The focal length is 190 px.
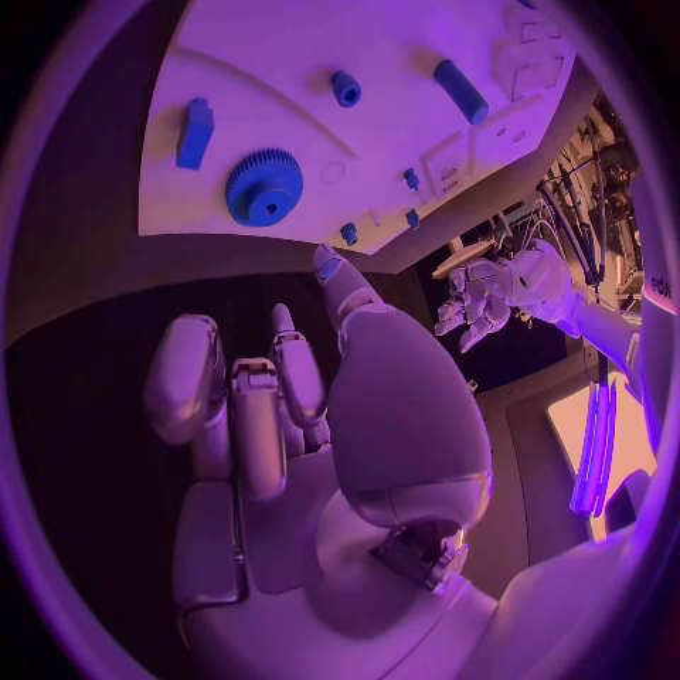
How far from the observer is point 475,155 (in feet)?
0.517

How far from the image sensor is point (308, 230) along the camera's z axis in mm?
214

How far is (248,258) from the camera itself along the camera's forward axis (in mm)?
214

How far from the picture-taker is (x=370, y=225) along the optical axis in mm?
273

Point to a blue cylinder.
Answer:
(461, 92)

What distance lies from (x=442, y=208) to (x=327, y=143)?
0.305 m

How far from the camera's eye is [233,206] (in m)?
0.114

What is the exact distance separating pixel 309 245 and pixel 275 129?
16.7 centimetres

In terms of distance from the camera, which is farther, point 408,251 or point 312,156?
point 408,251

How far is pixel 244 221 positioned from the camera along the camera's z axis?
5.12 inches

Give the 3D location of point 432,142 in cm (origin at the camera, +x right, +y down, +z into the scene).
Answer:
(10.1, -16.2, 14.1)

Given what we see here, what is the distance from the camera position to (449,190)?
23.2 cm

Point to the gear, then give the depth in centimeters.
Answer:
(264, 189), 10.9 centimeters

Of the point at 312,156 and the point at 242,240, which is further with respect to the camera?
the point at 242,240

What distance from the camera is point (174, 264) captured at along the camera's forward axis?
144mm

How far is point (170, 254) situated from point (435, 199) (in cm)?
36.3

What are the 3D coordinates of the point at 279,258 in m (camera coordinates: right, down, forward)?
(-0.076, -0.090, 0.251)

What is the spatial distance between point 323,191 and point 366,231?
5.37 inches

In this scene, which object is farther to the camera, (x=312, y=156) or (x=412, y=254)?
(x=412, y=254)
